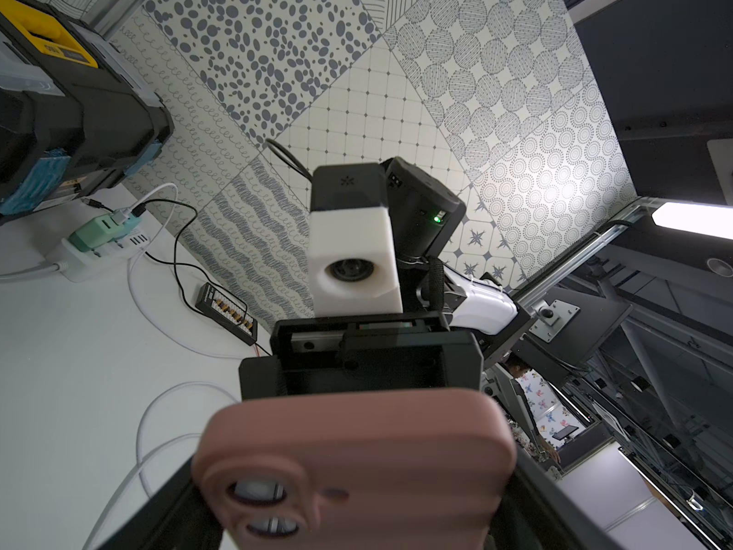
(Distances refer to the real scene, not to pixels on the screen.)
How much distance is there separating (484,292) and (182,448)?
39.5 centimetres

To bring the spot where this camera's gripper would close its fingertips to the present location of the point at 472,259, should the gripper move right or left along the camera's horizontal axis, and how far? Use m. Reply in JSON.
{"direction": "right", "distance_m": 0.265}

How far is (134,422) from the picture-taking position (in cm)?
33.8

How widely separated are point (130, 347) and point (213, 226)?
1.113 feet

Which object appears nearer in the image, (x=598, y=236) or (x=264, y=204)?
(x=264, y=204)

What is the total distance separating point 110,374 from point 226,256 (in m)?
0.377

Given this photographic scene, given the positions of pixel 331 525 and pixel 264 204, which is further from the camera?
pixel 264 204

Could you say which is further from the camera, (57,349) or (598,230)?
(598,230)

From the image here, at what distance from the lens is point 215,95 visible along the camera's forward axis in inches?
23.55

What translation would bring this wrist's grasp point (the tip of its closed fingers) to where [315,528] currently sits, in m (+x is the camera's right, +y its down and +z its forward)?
(-0.010, 0.009, -0.020)

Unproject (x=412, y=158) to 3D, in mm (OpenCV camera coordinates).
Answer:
(99, -241, 677)

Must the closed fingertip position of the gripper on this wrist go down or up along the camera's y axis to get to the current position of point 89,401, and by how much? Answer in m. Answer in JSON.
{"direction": "down", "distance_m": 0.074}

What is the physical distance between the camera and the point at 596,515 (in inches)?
121.61

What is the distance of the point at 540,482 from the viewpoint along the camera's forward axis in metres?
0.073

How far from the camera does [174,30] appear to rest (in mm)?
560

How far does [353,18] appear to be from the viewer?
0.586 metres

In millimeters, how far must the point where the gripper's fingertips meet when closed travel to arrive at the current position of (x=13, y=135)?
346

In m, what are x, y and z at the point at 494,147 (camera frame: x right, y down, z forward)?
(0.286, -0.268, 0.692)

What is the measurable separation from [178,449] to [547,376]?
71.0cm

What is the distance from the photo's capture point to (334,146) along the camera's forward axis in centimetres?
65.0

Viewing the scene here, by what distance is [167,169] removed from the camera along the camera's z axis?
628mm

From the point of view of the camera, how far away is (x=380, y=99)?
0.633 m

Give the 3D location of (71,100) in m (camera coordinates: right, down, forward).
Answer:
(-0.300, -0.166, 0.300)

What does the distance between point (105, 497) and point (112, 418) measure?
73 millimetres

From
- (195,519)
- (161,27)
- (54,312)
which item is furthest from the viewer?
(161,27)

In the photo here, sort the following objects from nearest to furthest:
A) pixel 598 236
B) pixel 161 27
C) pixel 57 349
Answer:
1. pixel 57 349
2. pixel 161 27
3. pixel 598 236

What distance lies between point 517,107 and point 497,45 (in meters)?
0.123
